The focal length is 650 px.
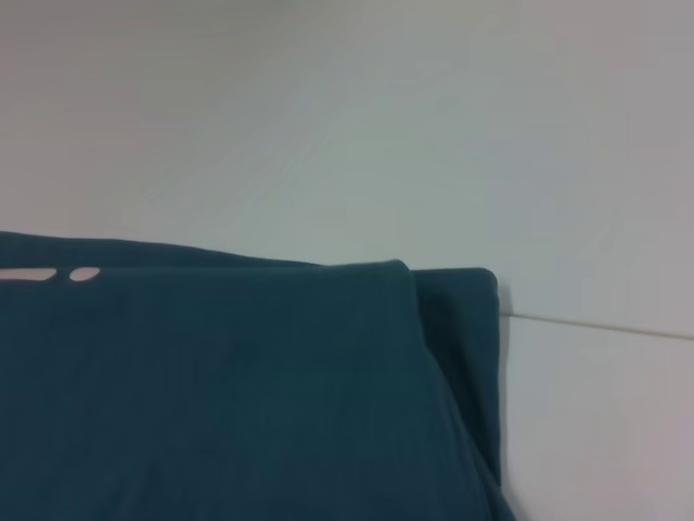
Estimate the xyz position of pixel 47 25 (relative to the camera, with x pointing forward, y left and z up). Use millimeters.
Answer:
(619, 287, 222)

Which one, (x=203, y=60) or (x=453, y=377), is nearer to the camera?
(x=453, y=377)

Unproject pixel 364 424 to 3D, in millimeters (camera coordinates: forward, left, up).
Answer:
(275, -5, -68)

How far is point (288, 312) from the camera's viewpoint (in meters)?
0.317

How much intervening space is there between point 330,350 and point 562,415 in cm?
10.4

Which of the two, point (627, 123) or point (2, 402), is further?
point (627, 123)

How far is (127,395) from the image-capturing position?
11.41 inches

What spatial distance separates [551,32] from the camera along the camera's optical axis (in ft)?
1.895

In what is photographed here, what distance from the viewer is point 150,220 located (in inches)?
15.20

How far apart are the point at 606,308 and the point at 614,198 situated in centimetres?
9.6

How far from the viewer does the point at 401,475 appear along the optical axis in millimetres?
258

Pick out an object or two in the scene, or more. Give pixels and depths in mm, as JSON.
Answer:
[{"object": "blue shirt", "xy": [217, 391], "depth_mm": 291}]

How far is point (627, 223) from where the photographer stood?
37.5 cm

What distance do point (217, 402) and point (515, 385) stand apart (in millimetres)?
131

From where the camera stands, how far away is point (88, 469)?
262mm

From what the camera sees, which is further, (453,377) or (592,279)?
(592,279)

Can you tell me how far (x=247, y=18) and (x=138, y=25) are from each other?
0.332 ft

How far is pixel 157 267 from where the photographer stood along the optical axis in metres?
0.352
